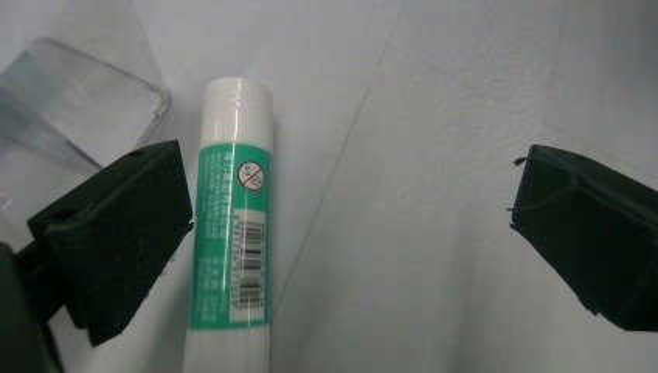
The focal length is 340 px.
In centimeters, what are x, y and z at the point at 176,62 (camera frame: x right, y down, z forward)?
(-6.5, -5.3, 14.3)

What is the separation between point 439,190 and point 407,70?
6.2cm

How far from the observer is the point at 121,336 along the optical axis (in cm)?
11.0

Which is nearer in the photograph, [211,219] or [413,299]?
[211,219]

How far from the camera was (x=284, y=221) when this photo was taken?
0.431 feet

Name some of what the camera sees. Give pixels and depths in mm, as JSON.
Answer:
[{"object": "glue stick", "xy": [233, 233], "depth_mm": 102}]

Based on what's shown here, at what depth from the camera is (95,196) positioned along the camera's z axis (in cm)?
6.2

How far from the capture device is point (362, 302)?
0.128m

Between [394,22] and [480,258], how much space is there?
4.85 inches

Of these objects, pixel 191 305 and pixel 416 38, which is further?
pixel 416 38

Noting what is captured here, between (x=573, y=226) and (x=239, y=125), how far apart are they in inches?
3.83

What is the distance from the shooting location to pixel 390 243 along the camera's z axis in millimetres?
137

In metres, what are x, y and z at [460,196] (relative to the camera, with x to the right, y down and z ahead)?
(0.058, 0.004, 0.150)

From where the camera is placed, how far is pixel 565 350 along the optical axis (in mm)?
139

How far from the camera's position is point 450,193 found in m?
0.150

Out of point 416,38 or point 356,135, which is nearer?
point 356,135

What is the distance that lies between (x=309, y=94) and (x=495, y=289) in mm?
116

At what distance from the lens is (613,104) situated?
0.188 metres
